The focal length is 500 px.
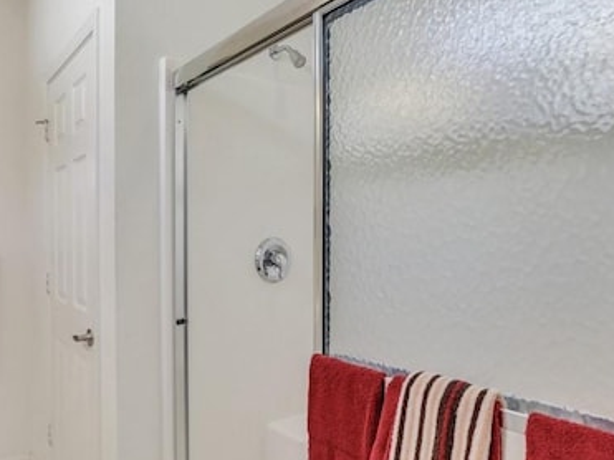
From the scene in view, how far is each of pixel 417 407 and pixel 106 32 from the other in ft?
4.86

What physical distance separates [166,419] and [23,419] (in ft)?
4.69

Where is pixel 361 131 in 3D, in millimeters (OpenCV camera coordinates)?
(108, -207, 1080)

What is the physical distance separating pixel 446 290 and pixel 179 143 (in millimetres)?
1065

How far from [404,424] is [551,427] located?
9.0 inches

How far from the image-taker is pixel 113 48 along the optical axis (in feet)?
5.12

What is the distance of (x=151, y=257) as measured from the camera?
1.64 metres

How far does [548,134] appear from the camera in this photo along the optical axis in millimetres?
868

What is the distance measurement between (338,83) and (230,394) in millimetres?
1186

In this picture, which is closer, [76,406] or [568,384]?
[568,384]

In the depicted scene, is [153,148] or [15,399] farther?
[15,399]

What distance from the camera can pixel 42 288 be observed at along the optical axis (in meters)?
2.35

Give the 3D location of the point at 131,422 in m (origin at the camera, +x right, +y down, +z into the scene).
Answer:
(-0.58, 0.64, 1.57)

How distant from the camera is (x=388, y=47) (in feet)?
3.39

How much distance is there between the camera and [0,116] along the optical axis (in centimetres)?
246

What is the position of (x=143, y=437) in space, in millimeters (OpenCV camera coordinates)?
(-551, 695, 1597)

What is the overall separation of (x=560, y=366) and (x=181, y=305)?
1.16 metres

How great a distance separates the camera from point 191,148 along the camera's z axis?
1690 mm

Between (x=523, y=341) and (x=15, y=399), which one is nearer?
(x=523, y=341)

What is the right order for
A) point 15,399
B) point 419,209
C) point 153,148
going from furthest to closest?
point 15,399 → point 153,148 → point 419,209

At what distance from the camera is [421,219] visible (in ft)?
3.29

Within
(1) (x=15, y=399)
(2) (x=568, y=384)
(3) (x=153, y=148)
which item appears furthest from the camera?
(1) (x=15, y=399)

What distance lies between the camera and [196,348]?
5.58 feet
